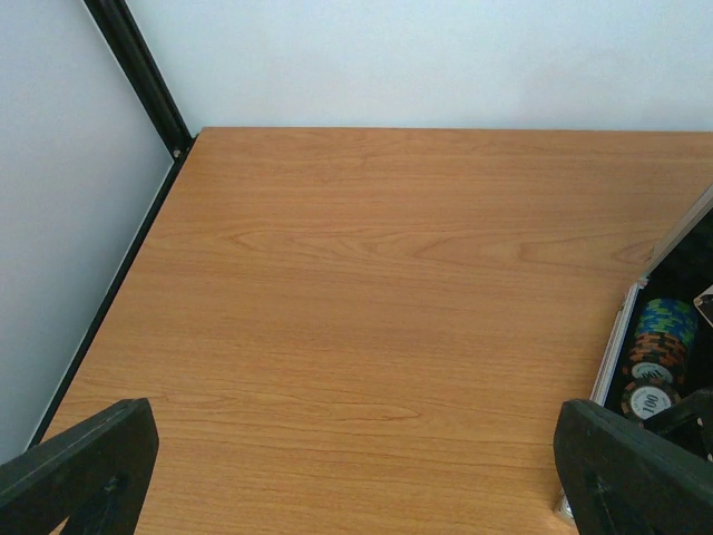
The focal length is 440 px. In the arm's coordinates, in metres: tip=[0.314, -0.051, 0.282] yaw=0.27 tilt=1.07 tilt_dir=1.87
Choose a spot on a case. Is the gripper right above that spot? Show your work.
Case: at (680, 264)
Spot straight below the gripper: below the image
Gap right in the image: about 0.251 m
Gap up in the image: about 0.182 m
Image right, in the arm's axes = (cos(yaw), sin(yaw)) = (cos(0.27), sin(0.27)) = (0.964, 0.267)
Image up, in the arm's axes = (-sin(yaw), cos(yaw)) = (-0.267, 0.964)
Move = gap right * image right + gap up * image up = 0.251 * (0.964, 0.267) + 0.182 * (-0.267, 0.964) = (0.193, 0.242) m
New position = tip + move = (0.314, -0.051) + (0.193, 0.242) = (0.507, 0.191) m
Distance to move = sqrt(0.193^2 + 0.242^2) = 0.310 m
Lined up (within 0.02 m)? 0.310 >= 0.02, so no
